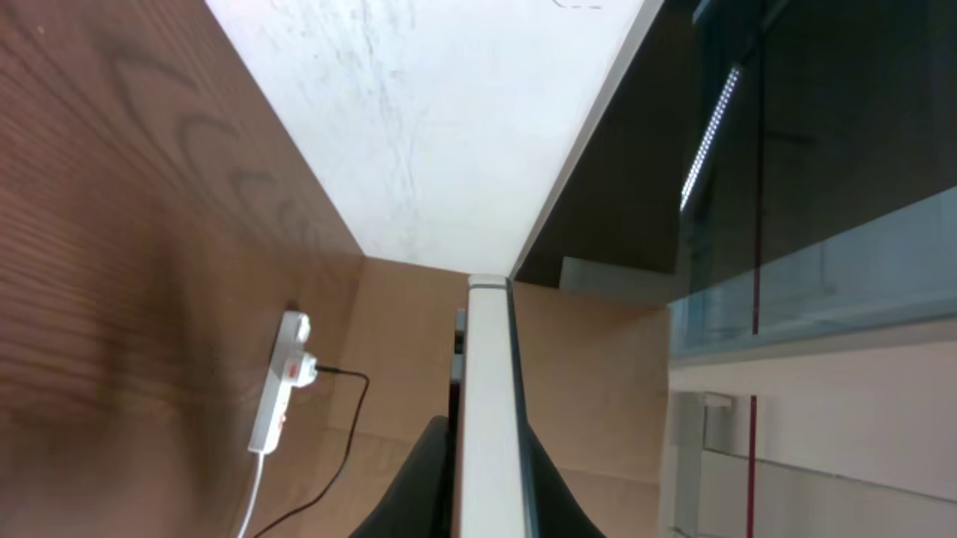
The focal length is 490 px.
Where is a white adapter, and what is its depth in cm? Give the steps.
Position in the image: (293, 366)
Opposite edges: (271, 452), (307, 316)
Size in pixels = √((307 − 271)² + (452 − 316)²) = 141 px
Real size ≈ 20.4 cm
Distance = focal length × real size ÷ size in pixels = 490 × 20.4 ÷ 141 = 70.9 cm
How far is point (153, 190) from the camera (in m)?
0.389
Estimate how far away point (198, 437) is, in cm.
54.0
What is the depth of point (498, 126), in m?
0.505
